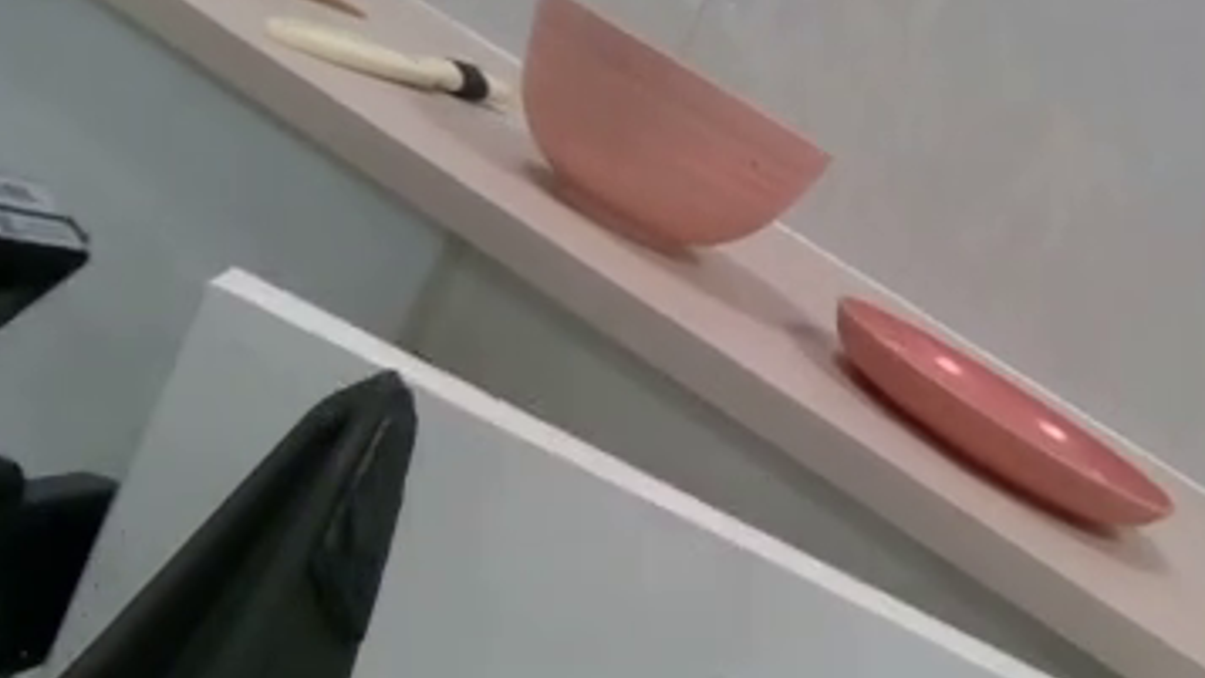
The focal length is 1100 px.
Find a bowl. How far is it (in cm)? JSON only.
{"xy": [676, 163], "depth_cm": 43.0}
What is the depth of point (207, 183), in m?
0.429
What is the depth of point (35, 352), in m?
0.474
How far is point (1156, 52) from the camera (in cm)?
83.9
